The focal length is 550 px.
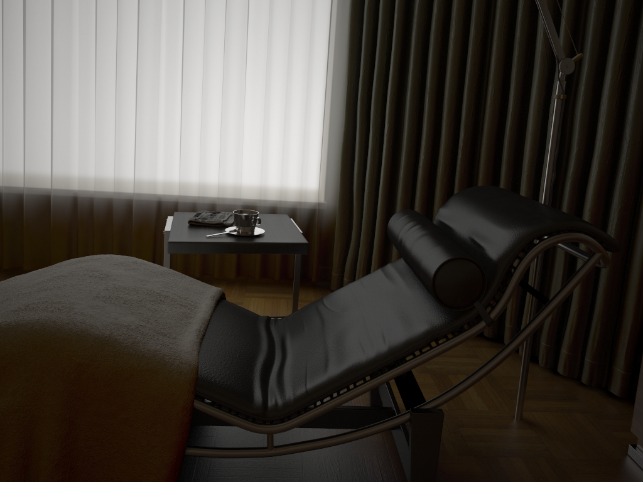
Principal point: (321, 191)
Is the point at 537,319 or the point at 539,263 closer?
the point at 537,319

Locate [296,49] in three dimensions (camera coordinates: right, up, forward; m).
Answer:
(-0.13, 0.75, 2.93)

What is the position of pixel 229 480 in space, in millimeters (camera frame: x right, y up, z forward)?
(-248, -782, 1498)

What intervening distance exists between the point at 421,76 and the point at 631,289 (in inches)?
49.1

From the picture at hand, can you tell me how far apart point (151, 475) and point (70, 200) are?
210 cm

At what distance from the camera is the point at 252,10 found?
2.89 metres

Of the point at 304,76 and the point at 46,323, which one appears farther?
the point at 304,76

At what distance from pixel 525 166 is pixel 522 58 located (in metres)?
0.45

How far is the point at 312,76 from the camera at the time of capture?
2.94 metres

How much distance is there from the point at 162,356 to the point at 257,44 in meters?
2.02

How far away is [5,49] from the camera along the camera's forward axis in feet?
9.21

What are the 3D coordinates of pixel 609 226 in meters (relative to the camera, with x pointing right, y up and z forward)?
(1.08, -0.13, 2.08)

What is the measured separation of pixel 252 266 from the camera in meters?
3.12

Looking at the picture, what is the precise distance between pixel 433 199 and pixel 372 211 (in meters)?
0.32

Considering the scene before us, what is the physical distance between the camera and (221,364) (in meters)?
1.37

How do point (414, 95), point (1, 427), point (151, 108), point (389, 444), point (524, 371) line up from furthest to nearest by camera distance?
point (151, 108), point (414, 95), point (524, 371), point (389, 444), point (1, 427)

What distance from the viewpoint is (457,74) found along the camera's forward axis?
97.5 inches

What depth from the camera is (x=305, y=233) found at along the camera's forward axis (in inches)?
121

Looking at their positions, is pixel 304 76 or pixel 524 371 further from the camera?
pixel 304 76

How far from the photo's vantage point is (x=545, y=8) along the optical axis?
1674mm

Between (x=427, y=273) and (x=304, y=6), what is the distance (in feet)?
6.61

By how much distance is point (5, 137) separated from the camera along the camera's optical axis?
287 centimetres

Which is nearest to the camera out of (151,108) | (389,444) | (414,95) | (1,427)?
(1,427)
